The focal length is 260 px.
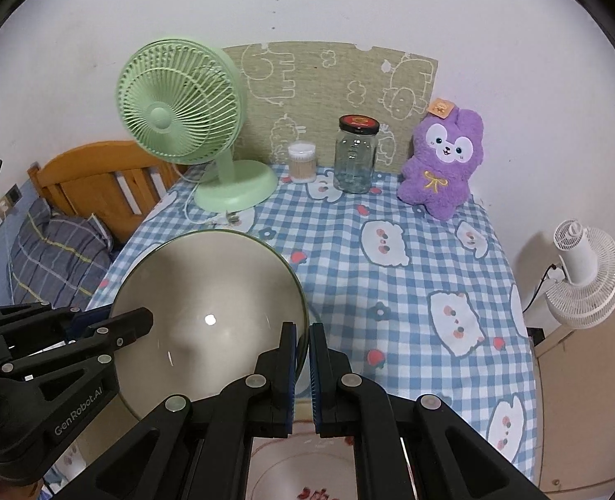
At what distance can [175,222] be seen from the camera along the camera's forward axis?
0.427 m

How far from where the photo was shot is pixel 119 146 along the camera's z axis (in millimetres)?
511

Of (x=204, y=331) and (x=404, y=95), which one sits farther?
(x=404, y=95)

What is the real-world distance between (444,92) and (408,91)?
72 mm

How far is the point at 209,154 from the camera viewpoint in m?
0.351

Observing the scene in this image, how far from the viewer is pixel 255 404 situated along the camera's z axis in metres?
0.068

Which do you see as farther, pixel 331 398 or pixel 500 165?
pixel 500 165

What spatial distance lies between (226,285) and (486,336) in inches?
13.26

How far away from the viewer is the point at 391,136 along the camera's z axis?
46.4cm

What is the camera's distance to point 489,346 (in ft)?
0.868

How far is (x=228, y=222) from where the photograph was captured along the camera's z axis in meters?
0.423

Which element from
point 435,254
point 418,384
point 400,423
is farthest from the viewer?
point 435,254

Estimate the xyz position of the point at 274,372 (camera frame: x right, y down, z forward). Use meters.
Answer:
(-0.011, 0.042, 0.081)

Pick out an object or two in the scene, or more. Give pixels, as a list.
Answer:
- white floor fan (584, 271)

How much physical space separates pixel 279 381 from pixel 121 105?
0.427 meters

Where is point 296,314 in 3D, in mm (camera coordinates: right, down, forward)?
(-6, 34, 132)

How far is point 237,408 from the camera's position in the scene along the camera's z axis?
0.061 m

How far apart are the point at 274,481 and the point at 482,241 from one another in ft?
1.537
